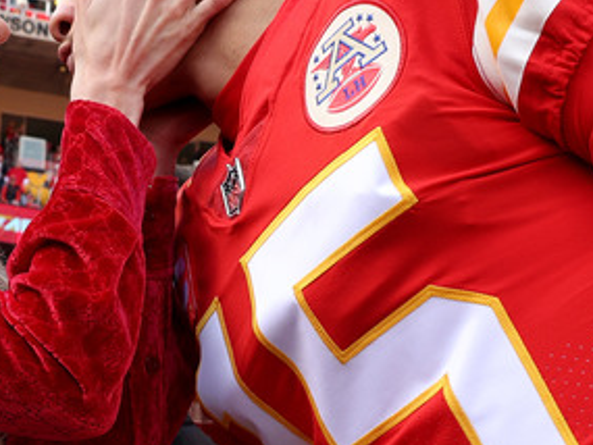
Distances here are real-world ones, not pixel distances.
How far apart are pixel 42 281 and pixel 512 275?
61 centimetres

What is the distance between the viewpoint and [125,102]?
1.65 m

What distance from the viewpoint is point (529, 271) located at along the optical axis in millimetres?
1149

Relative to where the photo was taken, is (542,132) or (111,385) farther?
(111,385)

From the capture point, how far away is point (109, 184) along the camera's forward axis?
5.14 feet

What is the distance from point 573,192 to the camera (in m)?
1.14

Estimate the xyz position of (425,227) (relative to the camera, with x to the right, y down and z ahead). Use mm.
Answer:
(124, 5, 1197)

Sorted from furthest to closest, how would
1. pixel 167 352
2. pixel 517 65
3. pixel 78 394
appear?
1. pixel 167 352
2. pixel 78 394
3. pixel 517 65

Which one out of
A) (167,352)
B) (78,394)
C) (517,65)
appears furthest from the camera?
(167,352)

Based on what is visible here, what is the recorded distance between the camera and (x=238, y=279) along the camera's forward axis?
142 centimetres

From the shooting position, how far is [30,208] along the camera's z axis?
21.2m

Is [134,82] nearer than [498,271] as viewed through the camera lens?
No

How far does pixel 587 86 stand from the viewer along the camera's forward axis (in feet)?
3.49

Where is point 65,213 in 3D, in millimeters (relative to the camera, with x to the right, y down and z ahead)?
(-294, -12, 1538)

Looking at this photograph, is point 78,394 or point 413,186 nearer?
point 413,186

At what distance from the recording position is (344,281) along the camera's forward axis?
4.11 feet

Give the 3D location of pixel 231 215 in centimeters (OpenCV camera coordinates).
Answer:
(-8, -1, 148)

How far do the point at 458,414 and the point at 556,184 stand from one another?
0.24 meters

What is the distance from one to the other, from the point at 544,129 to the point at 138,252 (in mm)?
619

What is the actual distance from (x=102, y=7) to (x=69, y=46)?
145mm

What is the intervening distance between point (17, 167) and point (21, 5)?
360 cm

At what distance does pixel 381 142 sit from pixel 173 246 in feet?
1.89

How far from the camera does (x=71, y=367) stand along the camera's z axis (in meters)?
1.45
